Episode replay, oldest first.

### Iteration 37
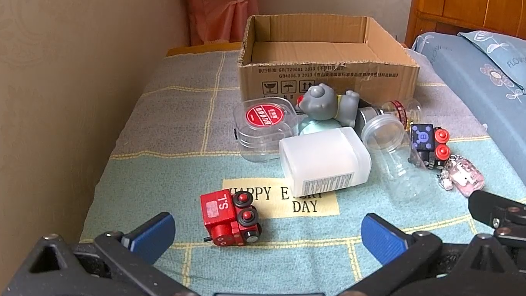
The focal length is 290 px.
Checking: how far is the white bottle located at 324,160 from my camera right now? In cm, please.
27.9

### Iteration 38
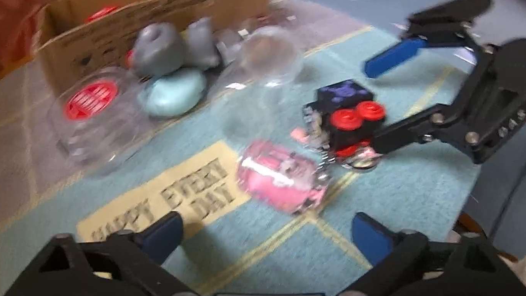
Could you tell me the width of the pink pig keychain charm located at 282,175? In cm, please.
3.3
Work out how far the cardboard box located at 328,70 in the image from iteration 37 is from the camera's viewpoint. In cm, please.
35.5
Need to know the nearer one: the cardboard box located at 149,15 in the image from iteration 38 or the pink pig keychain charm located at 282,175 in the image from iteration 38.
pink pig keychain charm
